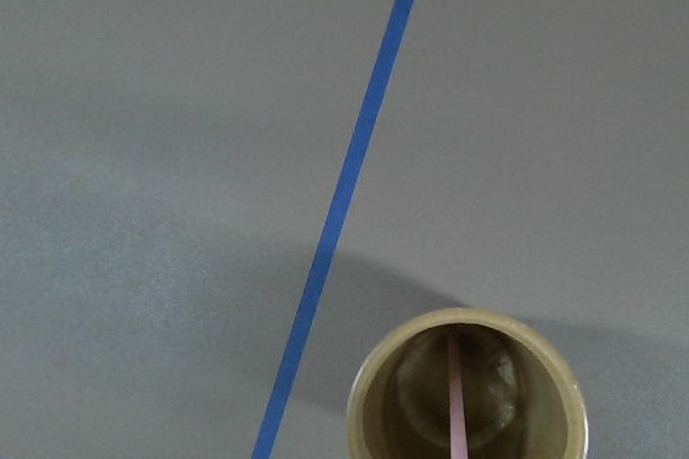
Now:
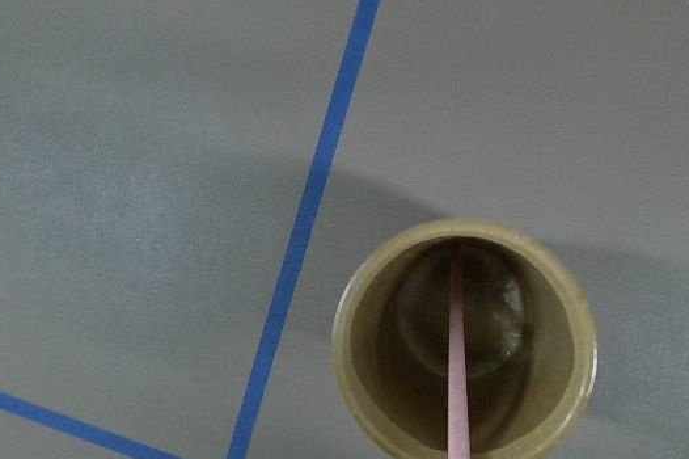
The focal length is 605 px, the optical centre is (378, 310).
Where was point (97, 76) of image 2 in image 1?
[118, 164]
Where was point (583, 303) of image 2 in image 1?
[575, 384]
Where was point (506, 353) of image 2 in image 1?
[501, 424]
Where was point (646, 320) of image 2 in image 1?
[631, 393]
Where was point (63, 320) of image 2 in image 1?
[74, 392]
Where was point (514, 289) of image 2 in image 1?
[507, 363]
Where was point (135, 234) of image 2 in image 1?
[148, 309]
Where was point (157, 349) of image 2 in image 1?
[165, 420]
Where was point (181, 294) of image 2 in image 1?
[190, 367]
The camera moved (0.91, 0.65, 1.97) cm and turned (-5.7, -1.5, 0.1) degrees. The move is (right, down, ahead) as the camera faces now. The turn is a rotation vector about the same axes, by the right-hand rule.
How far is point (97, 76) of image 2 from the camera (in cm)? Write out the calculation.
In image 1: (118, 164)
Lens distortion: small
Without the rotation = (118, 164) rotated by (5.7, 1.5, -0.1) degrees = (129, 101)
Disparity in x = 129 − 97 = 32 px
Pixels from centre = 129 − 378 = -249 px
Depth = (focal length × move right − pixels from centre × move ahead) ÷ disparity = (605 × 0.91 − (-249) × 1.97) ÷ 32 = (550.55 − (-490.53)) ÷ 32 = 1041.08 ÷ 32 = 32.5 cm
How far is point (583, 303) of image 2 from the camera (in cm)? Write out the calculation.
In image 1: (575, 384)
Lens distortion: small
Without the rotation = (575, 384) rotated by (5.7, 1.5, -0.1) degrees = (591, 323)
Disparity in y = 323 − 303 = 20 px
Pixels from centre = 323 − 310 = 13 px
Depth = (focal length × move down − pixels from centre × move ahead) ÷ disparity = (605 × 0.65 − 13 × 1.97) ÷ 20 = (393.25 − 25.61) ÷ 20 = 367.64 ÷ 20 = 18.4 cm
